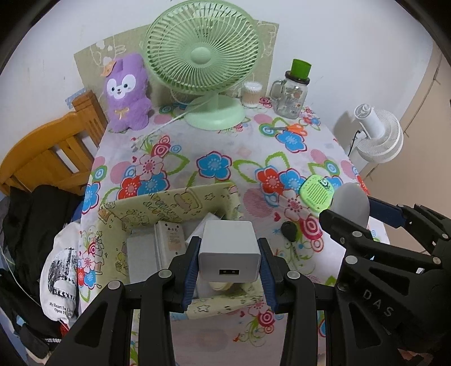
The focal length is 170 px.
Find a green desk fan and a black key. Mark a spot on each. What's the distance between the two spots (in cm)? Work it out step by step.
Green desk fan: at (203, 62), depth ~ 22.7 cm
Black key: at (288, 230), depth ~ 29.5 cm
Gap across the image ~ 32.8 cm
Depth gap = 29.5 - 22.7 = 6.8 cm
Straight-line distance = sqrt(gap across the image**2 + depth gap**2) = sqrt(32.8**2 + 6.8**2) = 33.5 cm
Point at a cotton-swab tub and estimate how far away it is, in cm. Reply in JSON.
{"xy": [252, 94], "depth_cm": 44.5}
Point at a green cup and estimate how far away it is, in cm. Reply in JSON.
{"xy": [300, 69], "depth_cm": 33.2}
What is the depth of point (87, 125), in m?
0.389
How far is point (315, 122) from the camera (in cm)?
47.9
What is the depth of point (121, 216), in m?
0.229
